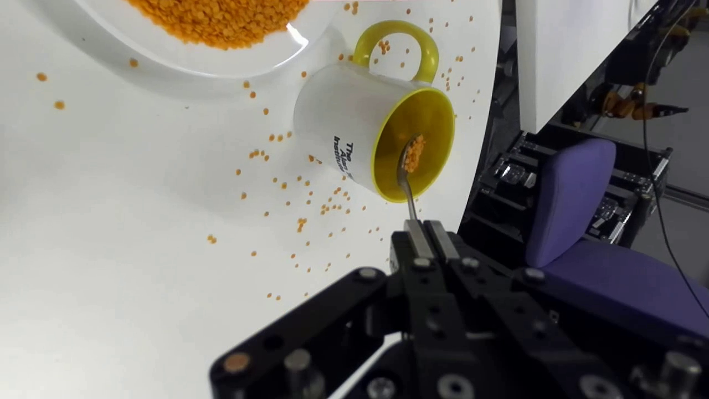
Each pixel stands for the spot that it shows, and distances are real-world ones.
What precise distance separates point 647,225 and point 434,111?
2.649m

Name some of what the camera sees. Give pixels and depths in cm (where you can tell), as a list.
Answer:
- white mug (343, 113): 25.5 cm
- white plate (222, 66): 23.2 cm
- metal spoon (406, 188)

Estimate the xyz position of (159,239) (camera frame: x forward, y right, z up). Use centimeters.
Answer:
(26.7, -13.3, -2.9)

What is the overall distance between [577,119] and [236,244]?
2568 mm

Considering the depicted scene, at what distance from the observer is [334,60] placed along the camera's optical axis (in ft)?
0.985

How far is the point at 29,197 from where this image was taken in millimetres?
208

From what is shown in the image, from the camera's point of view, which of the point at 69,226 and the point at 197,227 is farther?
the point at 197,227

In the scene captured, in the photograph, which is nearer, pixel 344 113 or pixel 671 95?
pixel 344 113

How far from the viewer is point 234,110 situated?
0.264 m

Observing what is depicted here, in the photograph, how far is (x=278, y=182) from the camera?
1.031 ft

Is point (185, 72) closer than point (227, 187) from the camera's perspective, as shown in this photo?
Yes

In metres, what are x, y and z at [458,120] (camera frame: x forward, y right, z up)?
(0.446, 0.129, 0.092)

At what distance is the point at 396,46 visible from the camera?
0.337m

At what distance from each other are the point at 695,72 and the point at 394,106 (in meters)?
3.097

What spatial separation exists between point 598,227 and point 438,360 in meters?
1.946

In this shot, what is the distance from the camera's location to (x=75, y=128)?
8.25 inches

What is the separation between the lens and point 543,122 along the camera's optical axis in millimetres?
530

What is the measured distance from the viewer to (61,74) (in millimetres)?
196
